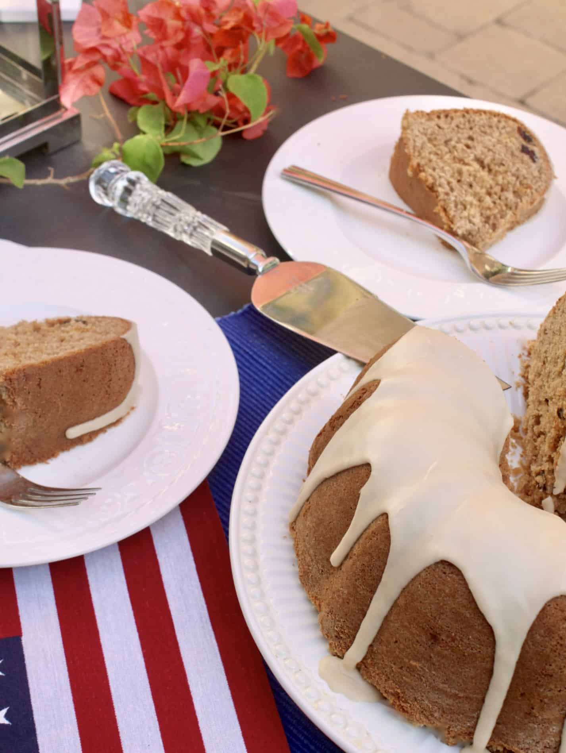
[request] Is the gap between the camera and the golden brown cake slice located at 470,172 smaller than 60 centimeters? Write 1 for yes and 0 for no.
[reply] 0
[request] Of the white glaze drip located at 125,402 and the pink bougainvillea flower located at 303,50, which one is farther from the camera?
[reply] pink bougainvillea flower
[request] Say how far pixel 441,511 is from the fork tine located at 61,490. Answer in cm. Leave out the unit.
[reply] 18.8
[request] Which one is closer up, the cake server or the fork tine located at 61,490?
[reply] fork tine
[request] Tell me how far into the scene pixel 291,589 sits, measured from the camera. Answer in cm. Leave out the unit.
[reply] 54.0
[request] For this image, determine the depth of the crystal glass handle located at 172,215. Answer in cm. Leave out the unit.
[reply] 70.9
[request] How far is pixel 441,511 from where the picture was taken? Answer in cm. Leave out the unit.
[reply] 49.7
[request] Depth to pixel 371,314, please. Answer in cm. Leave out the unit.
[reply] 65.2
